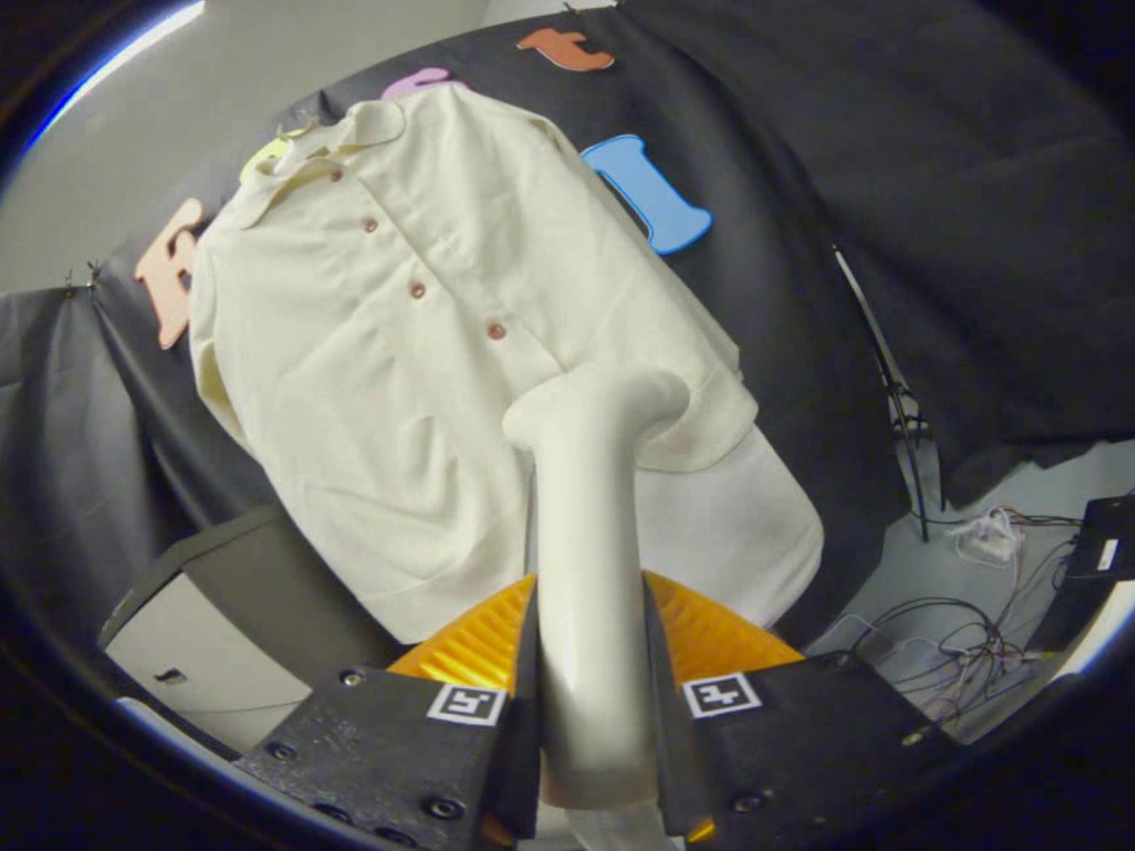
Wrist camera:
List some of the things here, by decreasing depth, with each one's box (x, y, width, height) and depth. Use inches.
1. blue letter: [581, 134, 130, 121]; 27.4 in
2. cream button shirt: [189, 86, 568, 556]; 12.7 in

